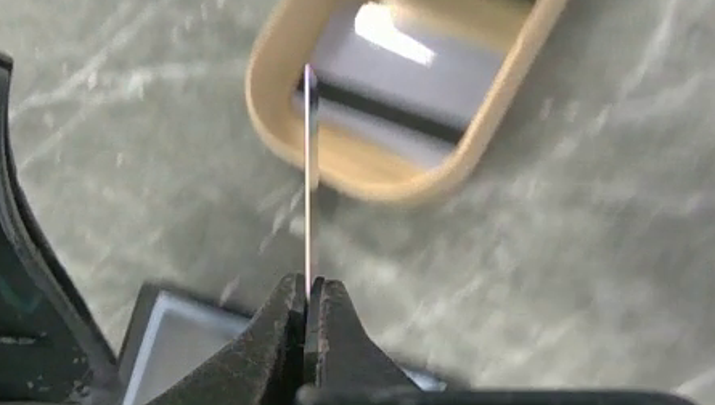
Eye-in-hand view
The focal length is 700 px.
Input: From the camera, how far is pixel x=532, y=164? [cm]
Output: 30.1cm
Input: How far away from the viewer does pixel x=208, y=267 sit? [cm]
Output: 33.2cm
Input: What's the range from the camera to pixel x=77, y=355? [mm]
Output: 227mm
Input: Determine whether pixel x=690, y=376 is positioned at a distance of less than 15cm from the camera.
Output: No
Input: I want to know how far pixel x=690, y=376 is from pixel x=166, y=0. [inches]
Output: 12.0in
